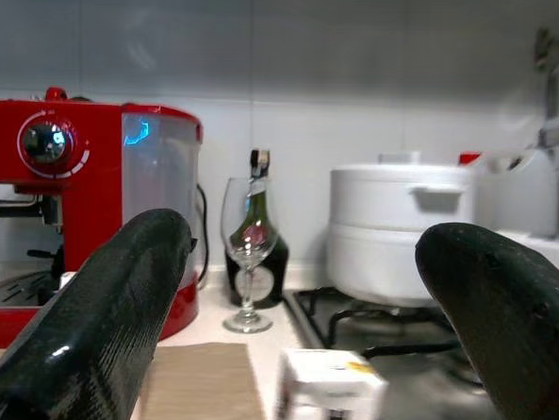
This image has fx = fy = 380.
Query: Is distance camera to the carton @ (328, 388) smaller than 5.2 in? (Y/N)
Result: N
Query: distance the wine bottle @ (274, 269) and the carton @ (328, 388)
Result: Roughly 14.7 in
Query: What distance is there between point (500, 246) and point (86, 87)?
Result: Roughly 26.6 in
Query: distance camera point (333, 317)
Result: Roughly 17.5 in
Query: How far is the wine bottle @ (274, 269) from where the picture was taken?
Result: Roughly 22.1 in
